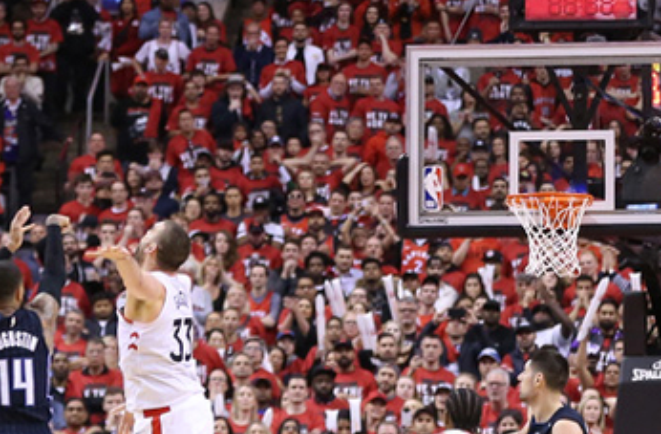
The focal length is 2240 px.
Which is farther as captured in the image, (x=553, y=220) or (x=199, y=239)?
(x=199, y=239)

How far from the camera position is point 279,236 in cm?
2117

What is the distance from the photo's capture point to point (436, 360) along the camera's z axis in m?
18.6

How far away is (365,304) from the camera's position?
19700mm

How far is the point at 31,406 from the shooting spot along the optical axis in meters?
11.8

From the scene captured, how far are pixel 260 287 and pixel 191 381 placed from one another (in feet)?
29.2

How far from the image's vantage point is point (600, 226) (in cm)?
1358

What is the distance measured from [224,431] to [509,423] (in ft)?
9.49

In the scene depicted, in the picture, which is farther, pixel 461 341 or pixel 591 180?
pixel 461 341

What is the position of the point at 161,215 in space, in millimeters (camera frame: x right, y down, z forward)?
(-1653, -19, 21852)

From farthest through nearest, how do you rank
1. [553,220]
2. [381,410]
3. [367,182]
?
1. [367,182]
2. [381,410]
3. [553,220]

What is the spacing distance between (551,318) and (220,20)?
823cm

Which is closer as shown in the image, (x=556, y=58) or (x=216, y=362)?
(x=556, y=58)

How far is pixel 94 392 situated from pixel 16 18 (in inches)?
317

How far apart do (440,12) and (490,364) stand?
6814 millimetres

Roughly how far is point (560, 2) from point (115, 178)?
881 centimetres

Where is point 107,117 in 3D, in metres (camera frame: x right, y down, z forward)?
(-2.51, -1.12, 25.18)

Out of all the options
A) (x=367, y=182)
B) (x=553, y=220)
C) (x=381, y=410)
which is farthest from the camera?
(x=367, y=182)

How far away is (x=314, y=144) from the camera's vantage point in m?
22.1

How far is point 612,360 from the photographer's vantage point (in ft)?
60.4

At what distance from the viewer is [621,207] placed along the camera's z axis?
45.2ft

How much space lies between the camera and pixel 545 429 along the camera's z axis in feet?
39.2

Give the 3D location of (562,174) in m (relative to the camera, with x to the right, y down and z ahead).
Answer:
(1.71, -0.31, 16.55)
